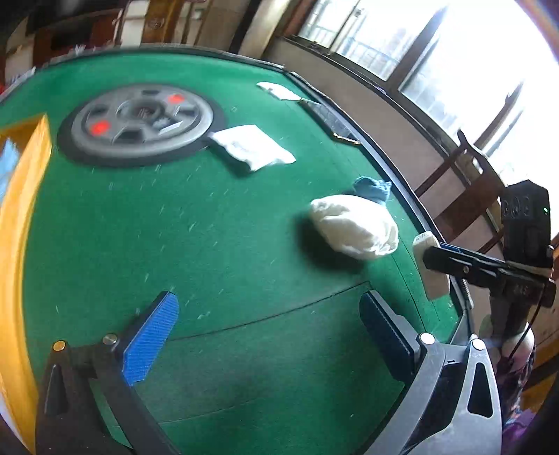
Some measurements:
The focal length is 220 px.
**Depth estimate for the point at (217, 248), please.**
around 15.1 cm

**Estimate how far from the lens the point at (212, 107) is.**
around 26.6 cm

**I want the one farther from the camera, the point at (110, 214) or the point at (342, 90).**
the point at (342, 90)

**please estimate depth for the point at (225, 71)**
around 40.1 cm

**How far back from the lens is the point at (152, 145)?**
around 18.2 cm

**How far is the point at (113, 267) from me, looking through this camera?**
around 11.1 cm

